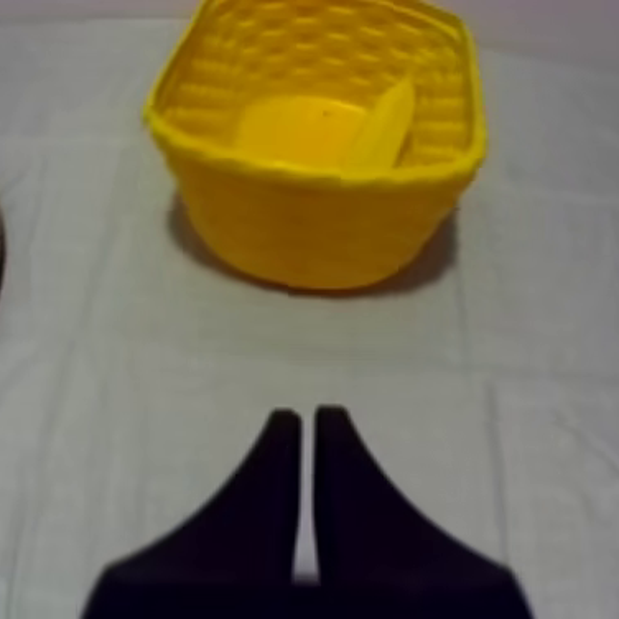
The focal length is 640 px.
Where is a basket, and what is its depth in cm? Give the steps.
Position in the image: (321, 223)
Edge pixels: (157, 145), (486, 145)
Size in the image = 486 - 157 = 329 px
Physical size ≈ 16.4 cm
Depth = focal length × physical size / size in the image = 640 × 16.4 / 329 = 31.9 cm
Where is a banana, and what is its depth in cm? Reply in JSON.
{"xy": [382, 129], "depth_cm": 46.8}
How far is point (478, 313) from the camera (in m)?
0.382
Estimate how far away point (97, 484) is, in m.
0.292
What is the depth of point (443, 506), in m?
0.306
